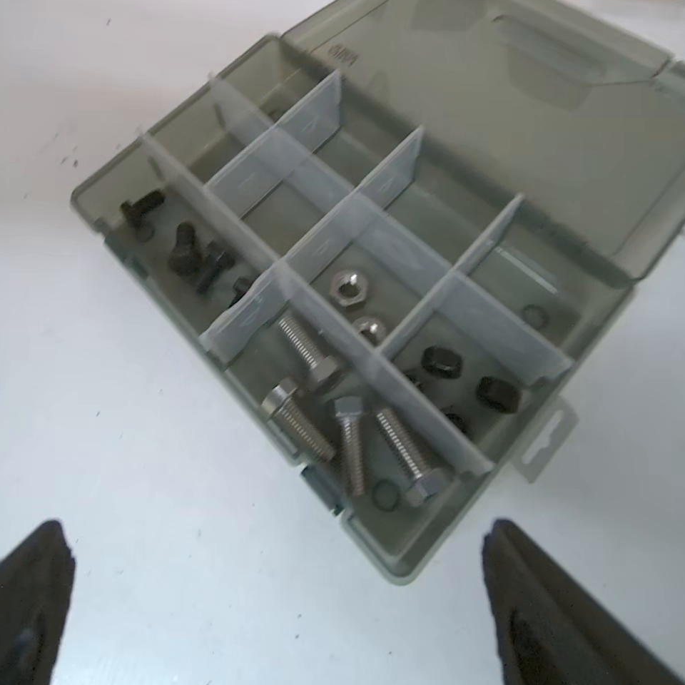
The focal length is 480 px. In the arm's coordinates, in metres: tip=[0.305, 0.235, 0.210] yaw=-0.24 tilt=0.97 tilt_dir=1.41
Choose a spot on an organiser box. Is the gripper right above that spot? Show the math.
Organiser box: at (450, 185)
Where the gripper would land: (313, 552)
Offset right in the picture ≈ 0.103 m
Offset up in the picture ≈ 0.209 m
Picture right, in the arm's axes = (cos(yaw), sin(yaw)) = (cos(-0.24), sin(-0.24)) = (0.971, -0.238)
Picture up, in the arm's axes = (-sin(yaw), cos(yaw)) = (0.238, 0.971)
Move = offset right × picture right + offset up × picture up = 0.103 × (0.971, -0.238) + 0.209 × (0.238, 0.971) = (0.150, 0.178) m
Target = tip + move = (0.305, 0.235) + (0.150, 0.178) = (0.455, 0.413) m
Distance to move = √(0.150² + 0.178²) = 0.233 m
Lined up (within 0.02 m)? 0.233 ≥ 0.02, so no
